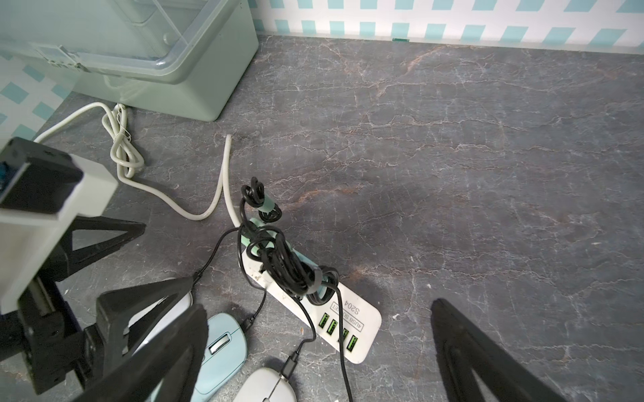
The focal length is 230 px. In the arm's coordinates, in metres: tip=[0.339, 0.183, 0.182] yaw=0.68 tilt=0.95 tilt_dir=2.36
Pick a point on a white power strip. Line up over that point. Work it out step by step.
White power strip: at (363, 319)
Going straight down, the gripper lands at: (338, 321)
Gap right in the image ≈ 0.023 m
Gap up in the image ≈ 0.002 m
Image right, in the arm's axes = (cos(yaw), sin(yaw)) = (cos(0.68), sin(0.68)) = (0.778, 0.629)
Image up, in the arm's axes = (-sin(yaw), cos(yaw)) = (-0.629, 0.778)
Move = gap right × image right + gap up × image up = 0.023 × (0.778, 0.629) + 0.002 × (-0.629, 0.778) = (0.017, 0.016) m
New position = tip + move = (0.339, 0.183) + (0.017, 0.016) = (0.356, 0.199) m
Length of the move = √(0.017² + 0.016²) = 0.023 m
Lined up already (within 0.02 m)? 0.023 ≥ 0.02, so no
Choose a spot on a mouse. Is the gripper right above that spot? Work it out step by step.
Mouse: at (267, 387)
Going straight down, the gripper lands at: (338, 321)
Gap right in the image ≈ -0.073 m
Gap up in the image ≈ -0.053 m
Image right, in the arm's axes = (cos(yaw), sin(yaw)) = (cos(0.68), sin(0.68)) = (0.778, 0.629)
Image up, in the arm's axes = (-sin(yaw), cos(yaw)) = (-0.629, 0.778)
Move = gap right × image right + gap up × image up = -0.073 × (0.778, 0.629) + (-0.053) × (-0.629, 0.778) = (-0.023, -0.087) m
New position = tip + move = (0.339, 0.183) + (-0.023, -0.087) = (0.316, 0.096) m
Length of the move = √((-0.023)² + (-0.087)²) = 0.090 m
Lined up (within 0.02 m)? 0.090 ≥ 0.02, so no
